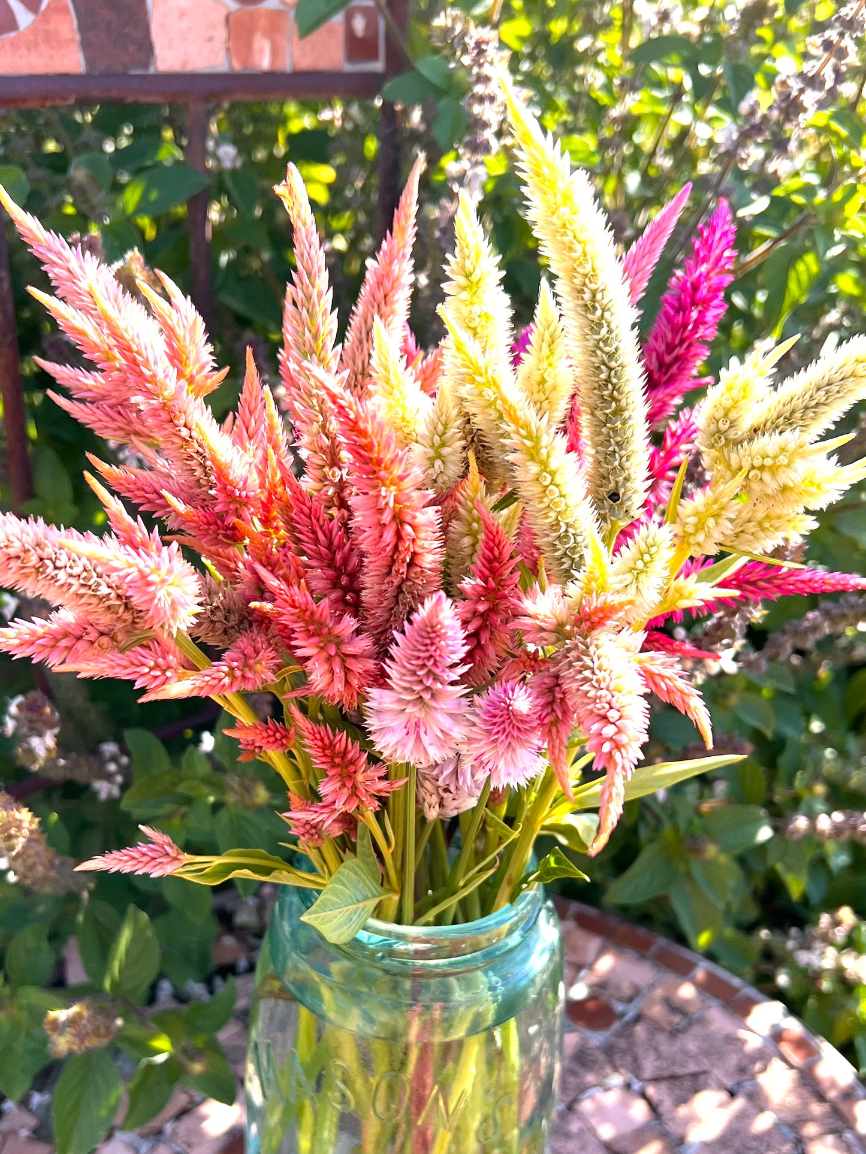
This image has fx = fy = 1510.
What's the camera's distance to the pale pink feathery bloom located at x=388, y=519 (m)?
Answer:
0.417 m
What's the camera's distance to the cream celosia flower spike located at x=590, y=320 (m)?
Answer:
0.422 m
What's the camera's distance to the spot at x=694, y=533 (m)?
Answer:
0.445 m
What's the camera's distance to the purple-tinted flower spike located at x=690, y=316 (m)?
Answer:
0.469 m
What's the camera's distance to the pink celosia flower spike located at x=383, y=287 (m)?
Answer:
0.486 m
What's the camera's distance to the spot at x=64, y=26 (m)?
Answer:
0.713 m
